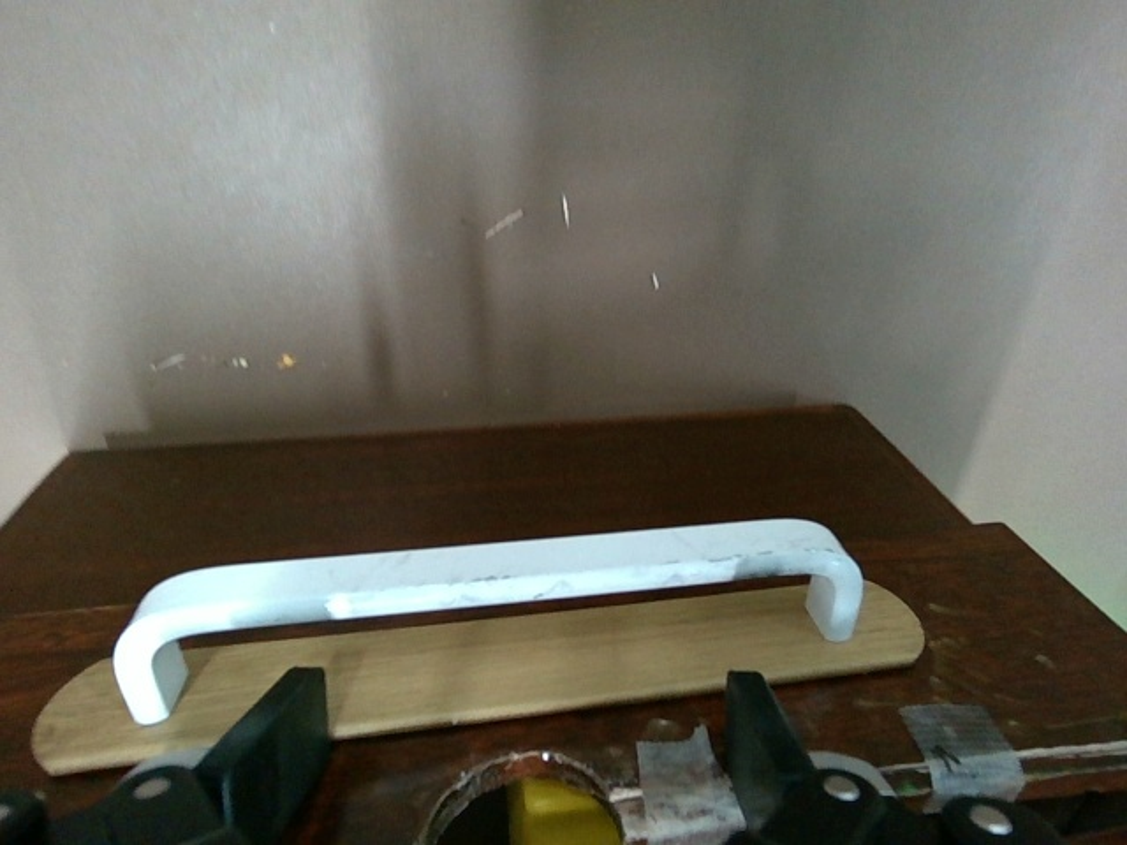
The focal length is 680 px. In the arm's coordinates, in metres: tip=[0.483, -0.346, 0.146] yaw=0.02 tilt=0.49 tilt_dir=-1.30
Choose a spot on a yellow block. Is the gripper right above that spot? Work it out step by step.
Yellow block: at (550, 810)
Where the gripper would land: (526, 688)
Gap right in the image ≈ 0.002 m
Gap up in the image ≈ -0.005 m
Image right, in the arm's axes = (cos(yaw), sin(yaw)) = (cos(0.02), sin(0.02)) = (1.000, 0.020)
Image up, in the arm's axes = (-sin(yaw), cos(yaw)) = (-0.020, 1.000)
Move = gap right · image right + gap up · image up = 0.002 · (1.000, 0.020) + (-0.005) · (-0.020, 1.000) = (0.002, -0.005) m
Goal = tip + move = (0.483, -0.346) + (0.002, -0.005) = (0.485, -0.351) m
Length of the move = √(0.002² + (-0.005)²) = 0.005 m
Lined up (within 0.02 m)? 0.005 < 0.02, so yes
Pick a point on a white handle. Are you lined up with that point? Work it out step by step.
White handle: at (236, 597)
Where the gripper would land: (526, 688)
Gap right in the image ≈ -0.059 m
Gap up in the image ≈ 0.035 m
Image right, in the arm's axes = (cos(yaw), sin(yaw)) = (cos(0.02), sin(0.02)) = (1.000, 0.020)
Image up, in the arm's axes = (-sin(yaw), cos(yaw)) = (-0.020, 1.000)
Move = gap right · image right + gap up · image up = -0.059 · (1.000, 0.020) + 0.035 · (-0.020, 1.000) = (-0.060, 0.034) m
Goal = tip + move = (0.483, -0.346) + (-0.060, 0.034) = (0.423, -0.312) m
Length of the move = √((-0.060)² + 0.034²) = 0.069 m
Lined up (within 0.02 m)? 0.069 ≥ 0.02, so no
